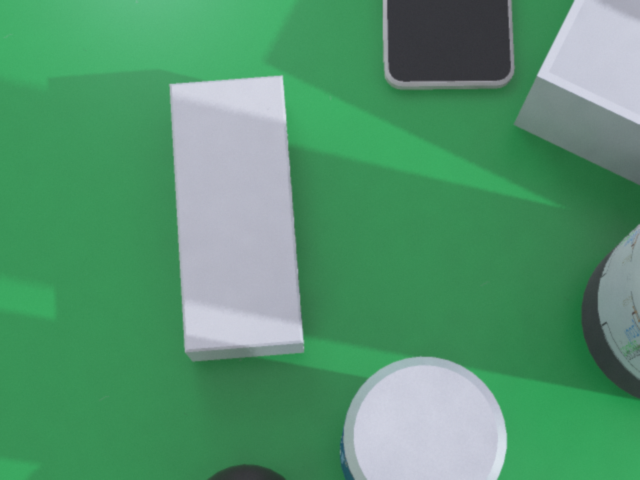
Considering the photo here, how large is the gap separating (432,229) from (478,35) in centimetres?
10.6

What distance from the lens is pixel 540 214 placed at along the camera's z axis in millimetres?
654

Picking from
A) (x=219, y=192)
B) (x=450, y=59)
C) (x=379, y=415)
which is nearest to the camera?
(x=379, y=415)

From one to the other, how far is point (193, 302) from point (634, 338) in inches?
8.07

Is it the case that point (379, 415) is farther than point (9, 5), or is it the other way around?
point (9, 5)

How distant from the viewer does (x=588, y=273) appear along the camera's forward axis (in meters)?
0.647

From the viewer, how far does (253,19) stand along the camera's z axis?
2.223 ft

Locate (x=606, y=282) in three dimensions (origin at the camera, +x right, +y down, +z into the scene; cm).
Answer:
(13.3, 2.0, 58.8)

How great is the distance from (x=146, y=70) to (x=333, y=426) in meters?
0.211

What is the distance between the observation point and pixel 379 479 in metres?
0.506

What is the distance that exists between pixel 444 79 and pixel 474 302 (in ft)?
0.385

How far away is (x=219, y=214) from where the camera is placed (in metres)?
0.615

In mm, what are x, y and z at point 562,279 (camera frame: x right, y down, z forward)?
(124, 20, 647)

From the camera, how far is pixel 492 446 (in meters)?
0.508

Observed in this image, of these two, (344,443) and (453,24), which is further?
(453,24)

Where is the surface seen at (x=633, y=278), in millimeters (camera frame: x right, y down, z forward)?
(132, 16, 534)

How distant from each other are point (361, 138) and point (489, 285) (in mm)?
101

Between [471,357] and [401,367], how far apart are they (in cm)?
13.0

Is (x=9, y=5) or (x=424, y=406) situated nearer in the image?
(x=424, y=406)

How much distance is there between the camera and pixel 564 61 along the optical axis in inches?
26.33

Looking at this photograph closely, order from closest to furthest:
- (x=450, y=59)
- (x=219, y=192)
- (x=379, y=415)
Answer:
(x=379, y=415)
(x=219, y=192)
(x=450, y=59)

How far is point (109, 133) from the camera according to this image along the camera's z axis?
66.4cm

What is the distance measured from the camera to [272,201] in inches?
24.28
